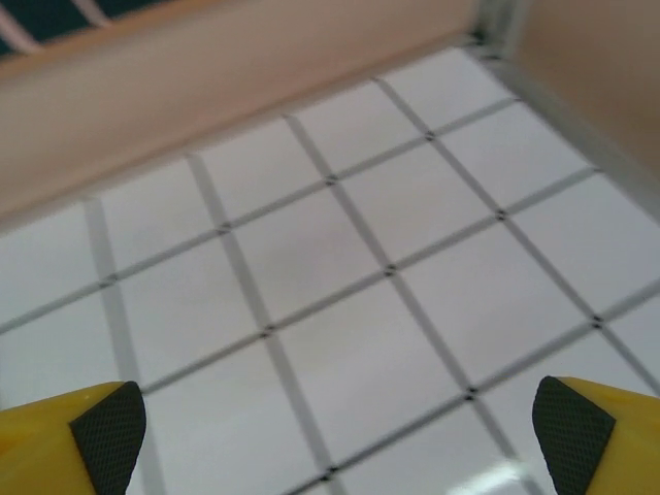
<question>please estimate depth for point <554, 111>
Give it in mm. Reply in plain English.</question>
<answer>Roughly 371 mm.</answer>
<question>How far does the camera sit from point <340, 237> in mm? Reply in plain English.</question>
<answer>Estimated at 324 mm.</answer>
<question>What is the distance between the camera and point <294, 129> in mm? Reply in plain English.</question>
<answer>That's 391 mm.</answer>
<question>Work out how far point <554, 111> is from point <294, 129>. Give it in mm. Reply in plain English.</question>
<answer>About 241 mm.</answer>
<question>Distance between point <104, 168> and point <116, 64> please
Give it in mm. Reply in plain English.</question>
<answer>roughly 100 mm</answer>
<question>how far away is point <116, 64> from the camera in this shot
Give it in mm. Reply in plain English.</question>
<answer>Its depth is about 329 mm.</answer>
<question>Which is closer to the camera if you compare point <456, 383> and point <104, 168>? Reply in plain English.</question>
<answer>Point <456, 383>.</answer>
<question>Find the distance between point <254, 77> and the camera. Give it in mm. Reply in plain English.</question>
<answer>That's 389 mm.</answer>
